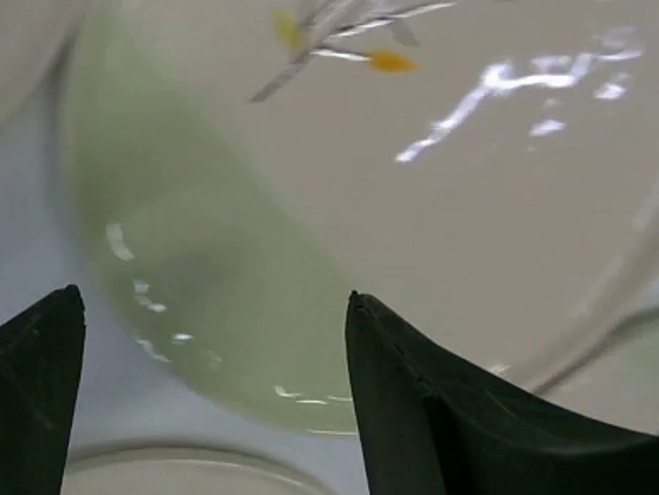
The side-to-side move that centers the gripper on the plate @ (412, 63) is 5.7 centimetres right.
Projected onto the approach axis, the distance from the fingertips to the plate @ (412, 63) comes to 8.2 centimetres.
